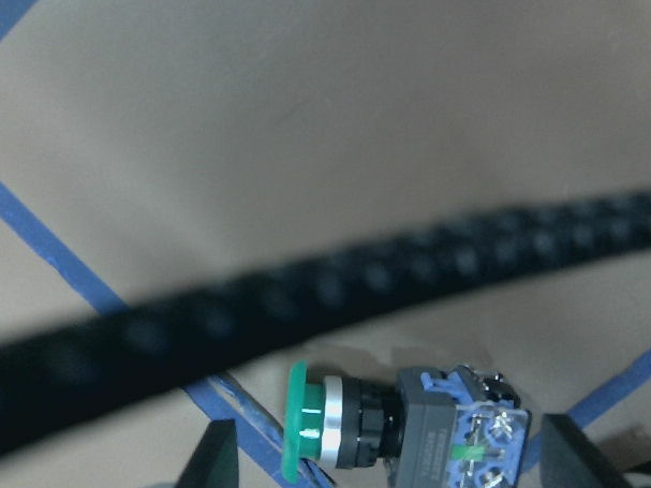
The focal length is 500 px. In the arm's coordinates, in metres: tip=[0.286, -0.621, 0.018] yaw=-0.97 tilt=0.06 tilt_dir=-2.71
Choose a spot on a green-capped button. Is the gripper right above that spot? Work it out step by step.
Green-capped button: at (401, 442)
Going straight down, the gripper lands at: (384, 423)
Gap right in the image ~ 0.006 m
Gap up in the image ~ -0.005 m
Image right, in the arm's axes = (cos(yaw), sin(yaw)) = (cos(-0.97), sin(-0.97)) = (0.565, -0.825)
Image up, in the arm's axes = (-sin(yaw), cos(yaw)) = (0.825, 0.565)
Move = gap right * image right + gap up * image up = 0.006 * (0.565, -0.825) + (-0.005) * (0.825, 0.565) = (-0.001, -0.008) m
Target = tip + move = (0.286, -0.621) + (-0.001, -0.008) = (0.285, -0.629) m
Distance to move = sqrt((-0.001)**2 + (-0.008)**2) = 0.008 m
Lined up (within 0.02 m)? 0.008 < 0.02, so yes
